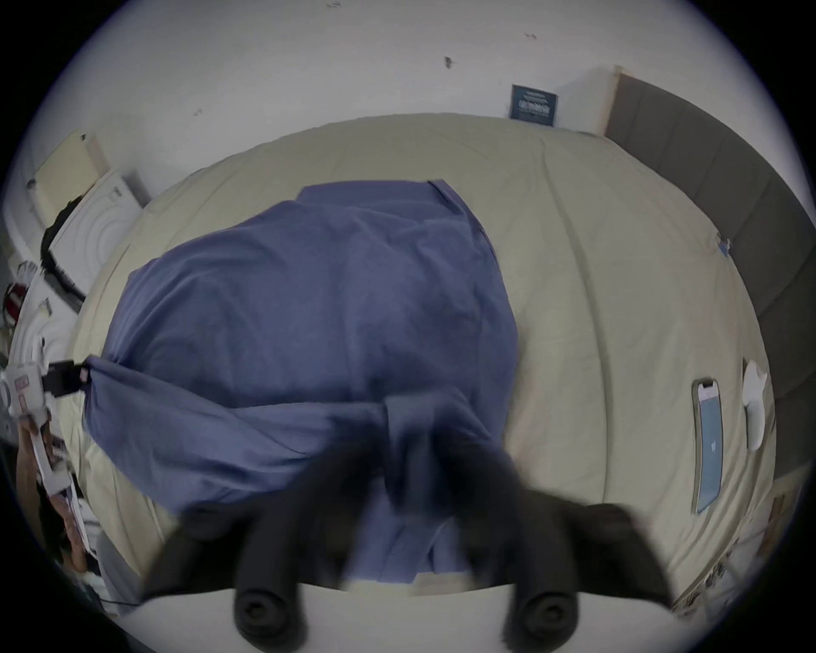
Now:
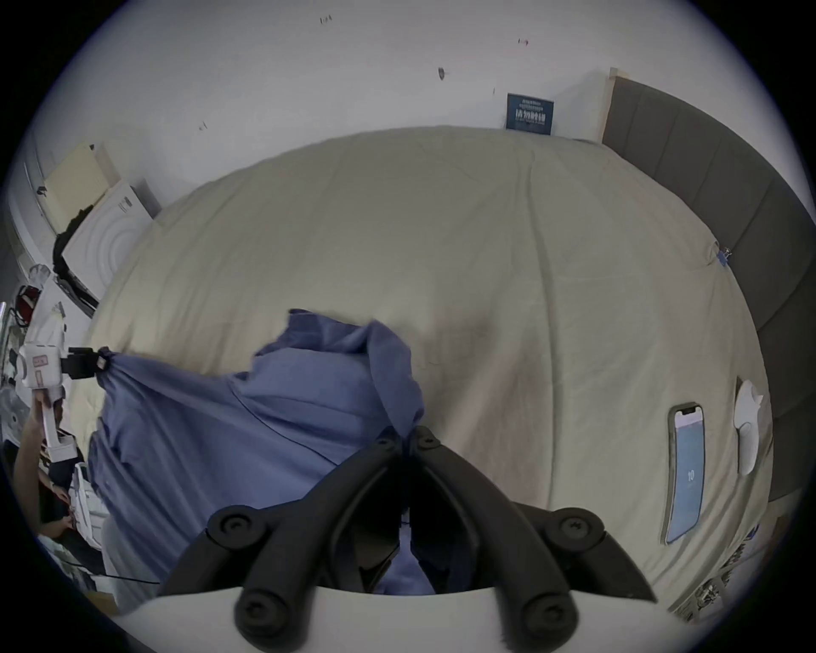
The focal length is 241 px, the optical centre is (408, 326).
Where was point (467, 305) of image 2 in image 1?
[509, 278]
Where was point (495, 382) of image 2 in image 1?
[547, 356]
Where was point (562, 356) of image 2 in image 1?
[603, 330]
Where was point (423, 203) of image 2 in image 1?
[446, 180]
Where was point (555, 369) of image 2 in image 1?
[598, 342]
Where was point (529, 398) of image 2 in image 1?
[580, 371]
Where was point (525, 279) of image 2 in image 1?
[559, 255]
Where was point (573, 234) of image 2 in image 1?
[594, 216]
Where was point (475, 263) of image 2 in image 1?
[510, 238]
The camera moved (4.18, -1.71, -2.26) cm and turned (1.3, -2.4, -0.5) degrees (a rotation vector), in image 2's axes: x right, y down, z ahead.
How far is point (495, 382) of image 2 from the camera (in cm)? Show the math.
Match in image 1: (547, 356)
Lens distortion: too large to triangulate
Depth ≈ 17.7 cm
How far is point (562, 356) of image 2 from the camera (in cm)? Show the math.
Match in image 1: (603, 330)
Lens distortion: too large to triangulate
Depth ≈ 17.8 cm
